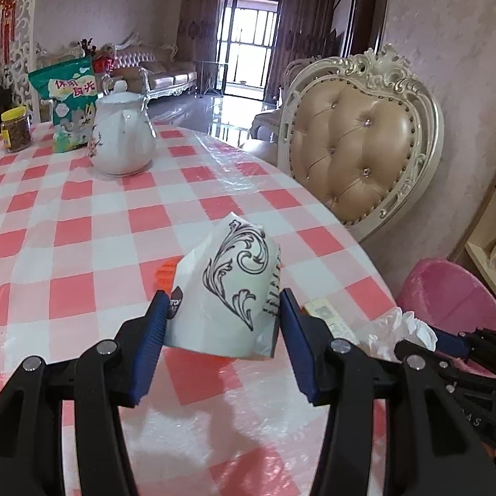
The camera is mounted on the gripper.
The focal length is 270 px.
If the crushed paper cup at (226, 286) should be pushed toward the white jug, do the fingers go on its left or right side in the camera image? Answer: right
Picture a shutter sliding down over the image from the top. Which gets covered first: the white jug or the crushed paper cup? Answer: the white jug
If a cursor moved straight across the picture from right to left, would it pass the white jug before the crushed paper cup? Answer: no
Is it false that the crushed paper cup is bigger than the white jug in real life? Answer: yes
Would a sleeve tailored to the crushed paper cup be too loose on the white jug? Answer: no
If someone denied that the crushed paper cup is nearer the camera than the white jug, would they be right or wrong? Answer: wrong
